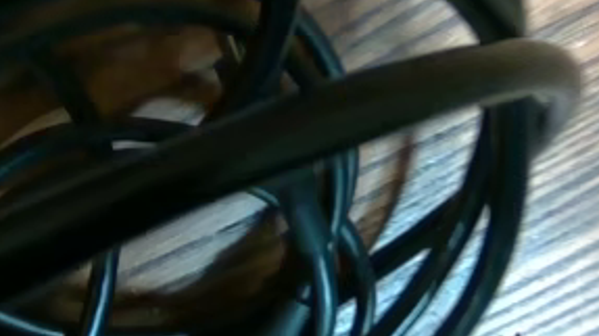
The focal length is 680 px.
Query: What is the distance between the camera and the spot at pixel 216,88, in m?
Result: I'd estimate 0.119 m.
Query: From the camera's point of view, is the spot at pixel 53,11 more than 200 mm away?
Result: No.
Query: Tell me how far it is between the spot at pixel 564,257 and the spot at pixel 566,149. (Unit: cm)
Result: Best guess: 2.4 cm.
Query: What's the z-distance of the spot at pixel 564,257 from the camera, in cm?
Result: Looks like 14.4 cm.
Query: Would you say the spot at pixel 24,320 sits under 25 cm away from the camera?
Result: Yes.
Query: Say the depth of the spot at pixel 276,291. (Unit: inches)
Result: 5.2 in from the camera.
